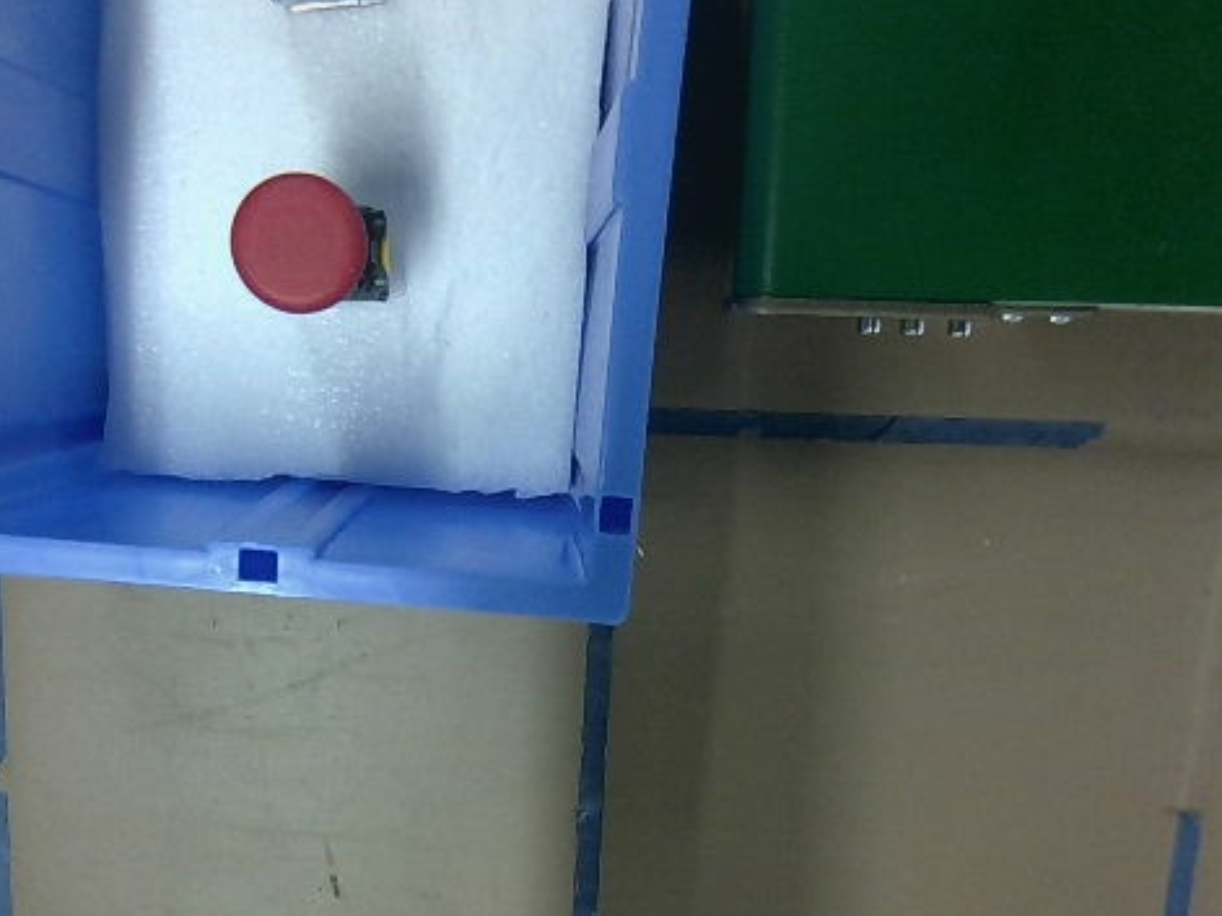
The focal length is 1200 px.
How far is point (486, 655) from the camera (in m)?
0.470
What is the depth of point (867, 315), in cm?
37.6
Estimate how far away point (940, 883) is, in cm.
48.6
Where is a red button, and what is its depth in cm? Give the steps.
Pixel: (297, 240)
Edges: (312, 175), (312, 312)
Size in pixels = 312 - 175 = 137 px
Physical size ~ 3.7 cm
Distance from the camera = focal length * physical size / size in pixels = 1200 * 3.7 / 137 = 32.4 cm
